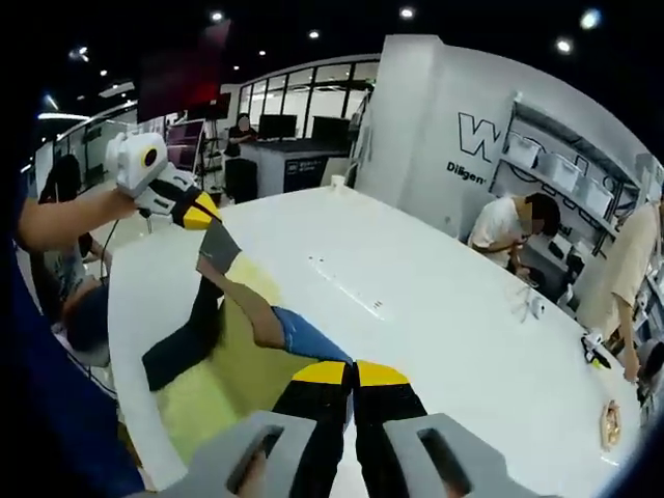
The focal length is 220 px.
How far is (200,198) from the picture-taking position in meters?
0.238

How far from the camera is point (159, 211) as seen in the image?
0.208 meters

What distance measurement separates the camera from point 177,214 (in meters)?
0.212

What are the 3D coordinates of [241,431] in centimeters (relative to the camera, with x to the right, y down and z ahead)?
(-3.2, 5.4, 4.8)

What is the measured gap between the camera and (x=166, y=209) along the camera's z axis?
20.9cm

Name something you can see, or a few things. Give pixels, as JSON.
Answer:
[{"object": "garment", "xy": [244, 311]}]

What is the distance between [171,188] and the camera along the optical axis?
8.28 inches

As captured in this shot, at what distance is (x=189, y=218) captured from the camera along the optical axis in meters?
0.216

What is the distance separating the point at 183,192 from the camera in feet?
0.721

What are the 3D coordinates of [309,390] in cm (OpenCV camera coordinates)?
(-1.4, 5.4, 7.8)

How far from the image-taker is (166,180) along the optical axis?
206 millimetres
